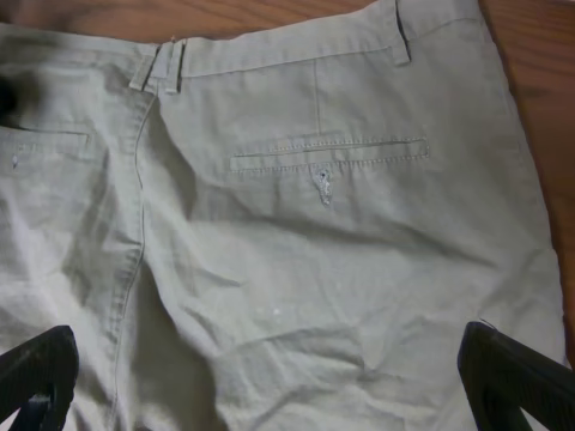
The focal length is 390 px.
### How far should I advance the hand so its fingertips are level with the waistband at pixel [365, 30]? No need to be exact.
Roughly 24 cm ahead of the tips.

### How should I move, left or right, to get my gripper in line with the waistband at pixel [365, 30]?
Right, that's it.

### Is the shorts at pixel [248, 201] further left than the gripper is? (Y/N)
Y.

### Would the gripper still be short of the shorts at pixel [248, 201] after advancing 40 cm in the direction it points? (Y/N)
N.

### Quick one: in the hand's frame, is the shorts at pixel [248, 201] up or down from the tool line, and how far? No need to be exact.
It's 4 cm down in the gripper's frame.

